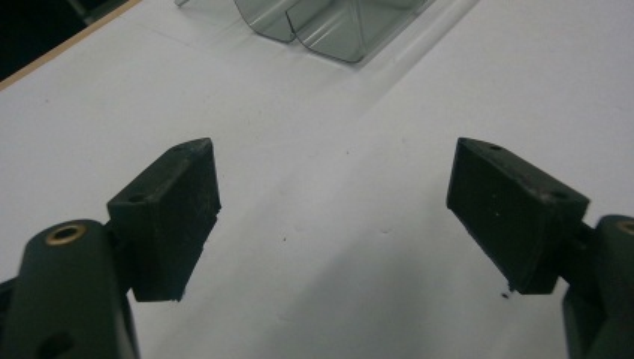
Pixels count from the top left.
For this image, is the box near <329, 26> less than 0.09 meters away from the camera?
no
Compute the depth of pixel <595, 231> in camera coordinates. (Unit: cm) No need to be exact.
7 centimeters, roughly.
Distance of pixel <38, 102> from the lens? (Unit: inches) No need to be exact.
It's 11 inches away.
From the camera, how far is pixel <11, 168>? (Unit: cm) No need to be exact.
23 centimeters from the camera.
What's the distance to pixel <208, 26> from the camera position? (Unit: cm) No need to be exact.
Around 28 centimeters.
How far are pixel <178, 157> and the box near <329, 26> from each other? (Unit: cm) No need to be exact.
Just about 18 centimeters.
